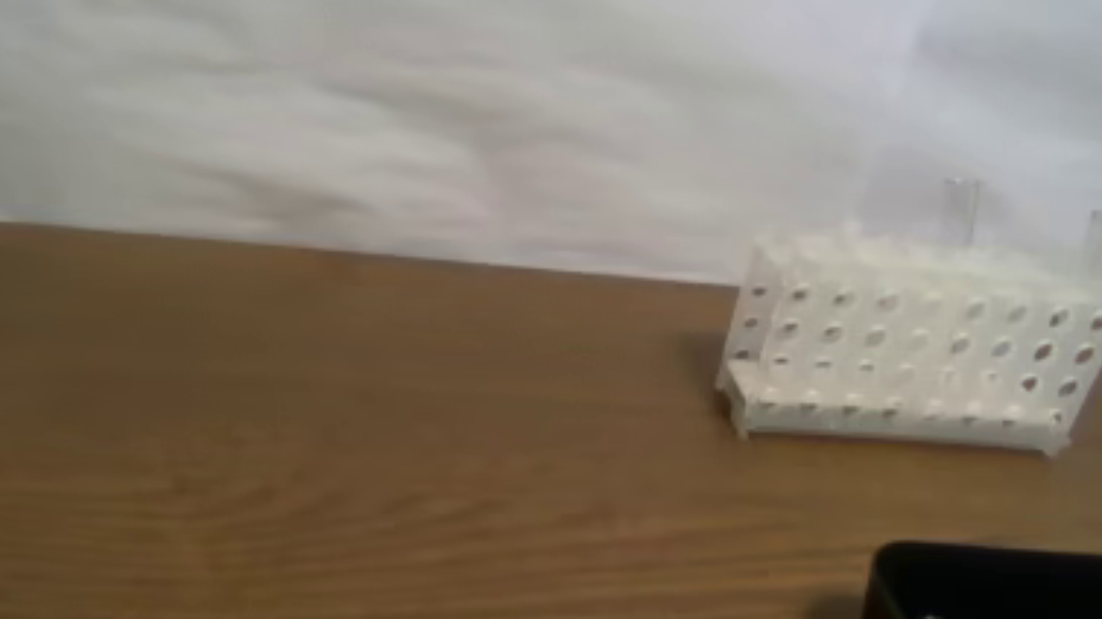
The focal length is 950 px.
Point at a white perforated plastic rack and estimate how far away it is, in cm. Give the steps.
Location: (901, 340)
Edges: (922, 246), (922, 439)
Size in the image = 439 − 246 = 193 px
Physical size ≈ 9.9 cm
Distance from the camera = focal length × physical size / size in the image = 950 × 9.9 / 193 = 48.7 cm
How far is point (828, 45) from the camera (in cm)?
57.1
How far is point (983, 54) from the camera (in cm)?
57.6
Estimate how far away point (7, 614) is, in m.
0.33
